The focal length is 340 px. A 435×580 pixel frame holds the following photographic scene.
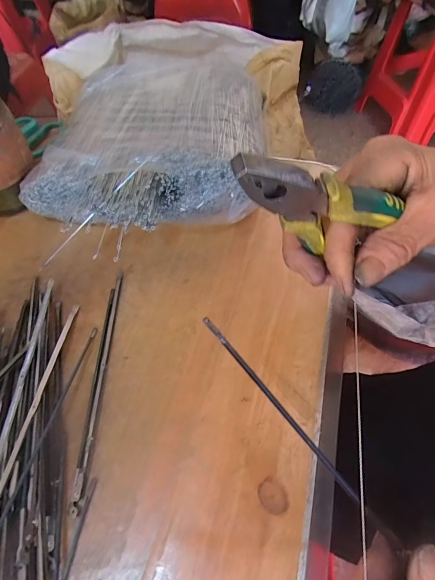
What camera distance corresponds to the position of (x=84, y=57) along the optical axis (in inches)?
18.45

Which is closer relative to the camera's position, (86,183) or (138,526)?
(138,526)

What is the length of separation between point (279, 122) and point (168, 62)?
0.197 metres

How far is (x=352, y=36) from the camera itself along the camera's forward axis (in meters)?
1.593

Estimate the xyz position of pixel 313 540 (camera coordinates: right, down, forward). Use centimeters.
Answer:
(5.8, 15.2, 20.8)

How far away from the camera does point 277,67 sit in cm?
42.3

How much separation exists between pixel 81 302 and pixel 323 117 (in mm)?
1696

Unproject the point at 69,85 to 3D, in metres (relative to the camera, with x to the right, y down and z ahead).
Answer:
(-0.191, -0.264, 0.440)

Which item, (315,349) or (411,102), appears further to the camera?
(411,102)

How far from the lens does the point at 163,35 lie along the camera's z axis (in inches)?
18.82

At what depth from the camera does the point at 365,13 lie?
1561 millimetres

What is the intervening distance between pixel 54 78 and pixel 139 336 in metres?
0.376

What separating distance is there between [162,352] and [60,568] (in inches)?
5.71

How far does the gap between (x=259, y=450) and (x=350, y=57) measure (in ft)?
6.523

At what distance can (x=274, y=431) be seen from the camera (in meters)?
0.241

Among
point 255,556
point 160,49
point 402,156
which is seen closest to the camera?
point 402,156

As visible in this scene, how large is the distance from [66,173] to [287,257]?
0.718 ft

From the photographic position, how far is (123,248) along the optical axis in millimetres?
334

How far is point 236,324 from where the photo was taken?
28.8cm

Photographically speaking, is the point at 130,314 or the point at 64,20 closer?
the point at 130,314

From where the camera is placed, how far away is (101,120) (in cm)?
34.9

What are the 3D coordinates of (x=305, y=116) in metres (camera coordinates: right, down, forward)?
(0.417, -0.818, 1.613)

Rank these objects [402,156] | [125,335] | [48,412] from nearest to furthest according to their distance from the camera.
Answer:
[402,156] → [48,412] → [125,335]
